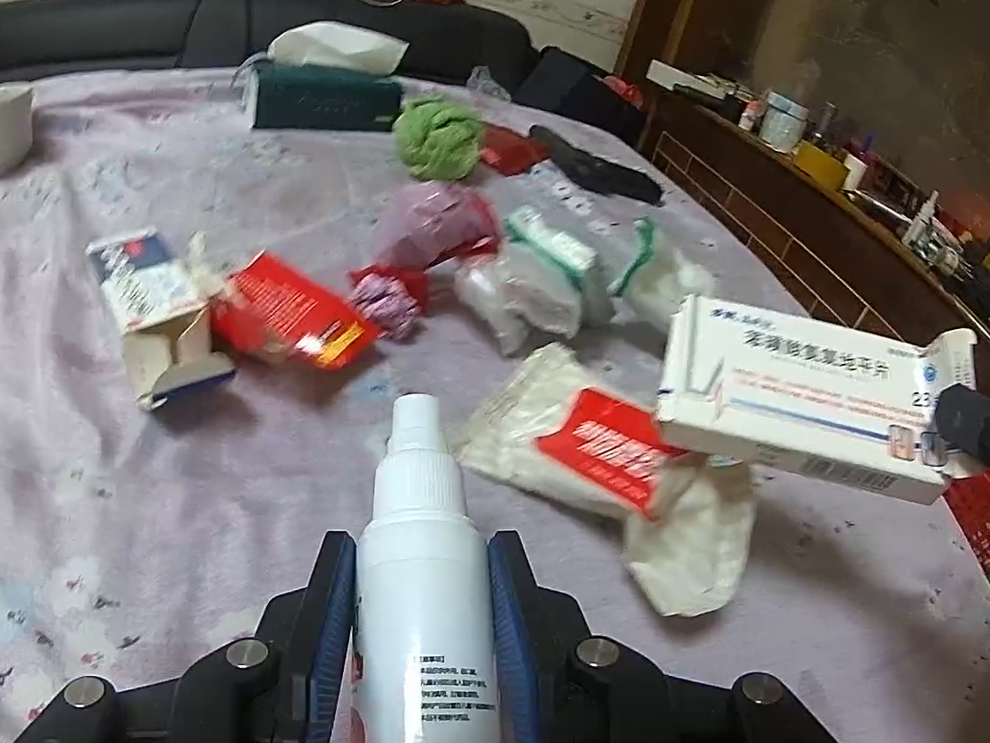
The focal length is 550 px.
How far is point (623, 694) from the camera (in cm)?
6.9
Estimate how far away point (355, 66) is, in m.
0.467
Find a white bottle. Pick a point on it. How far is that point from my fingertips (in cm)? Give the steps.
Where the fingertips would meet: at (422, 549), depth ≈ 13.1 cm
White bottle: at (423, 644), depth ≈ 9.6 cm
Ahead = object depth − fingertip depth = 9.6 − 13.1 = -3.5 cm
Right of the fingertips ≈ 0.0 cm
Down from the fingertips ≈ 1.0 cm
Straight-line distance = √(ahead² + right² + down²) = √((-3.5)² + 0.0² + 1.0²) = 3.6 cm
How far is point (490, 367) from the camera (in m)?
0.260
